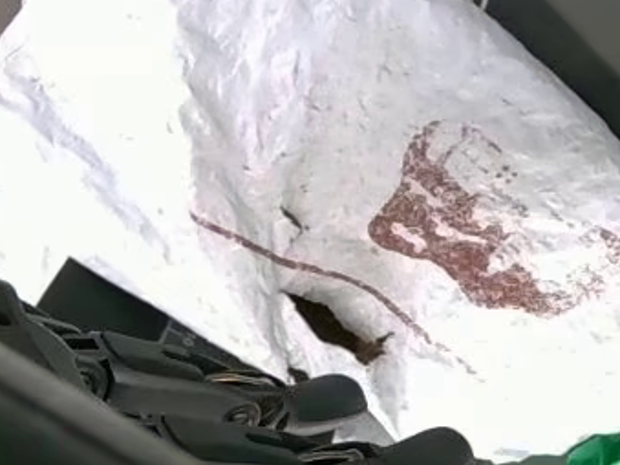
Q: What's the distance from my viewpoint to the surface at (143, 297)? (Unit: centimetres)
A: 37 centimetres
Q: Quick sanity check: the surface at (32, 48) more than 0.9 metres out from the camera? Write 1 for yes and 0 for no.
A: 0
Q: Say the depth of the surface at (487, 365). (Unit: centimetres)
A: 39 centimetres
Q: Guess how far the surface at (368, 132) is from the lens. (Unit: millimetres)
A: 363 millimetres
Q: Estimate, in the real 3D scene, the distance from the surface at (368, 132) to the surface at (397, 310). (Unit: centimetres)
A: 9 centimetres
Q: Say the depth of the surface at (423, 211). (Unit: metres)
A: 0.37 metres
